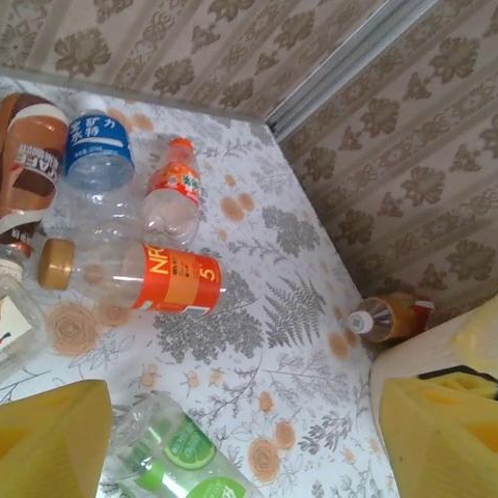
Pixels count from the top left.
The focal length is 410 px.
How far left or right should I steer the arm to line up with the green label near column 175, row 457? Something like 45 mm to the left.
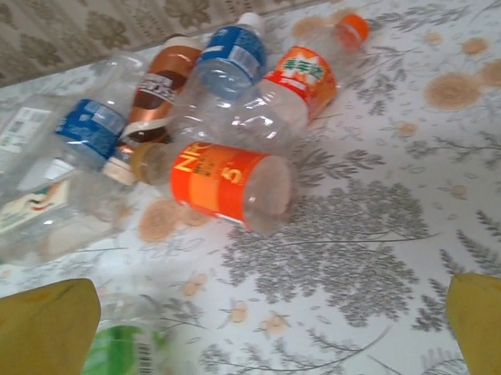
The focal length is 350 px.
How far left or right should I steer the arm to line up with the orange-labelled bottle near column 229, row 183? Something like 27 mm to the left.
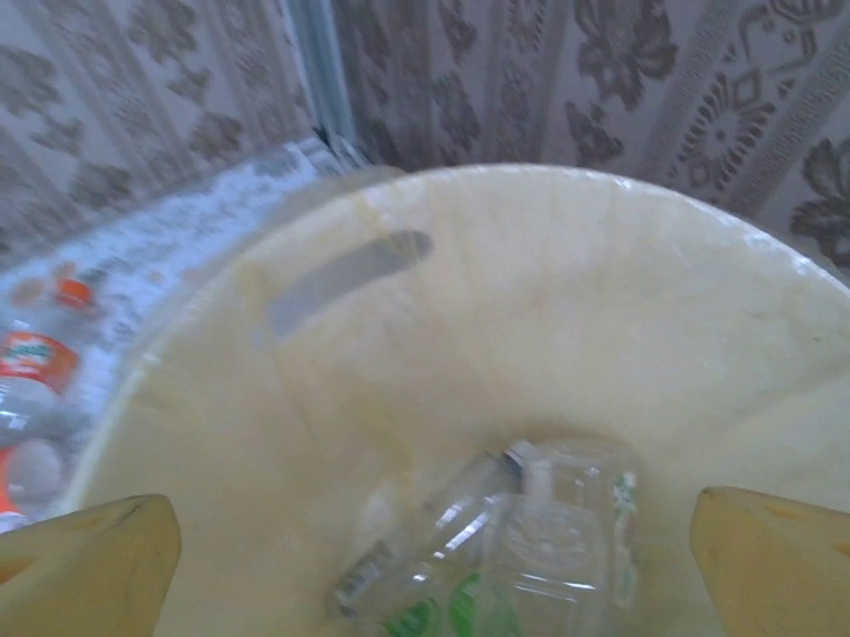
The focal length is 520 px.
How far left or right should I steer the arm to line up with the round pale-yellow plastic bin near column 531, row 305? Something like 54 mm to the right.
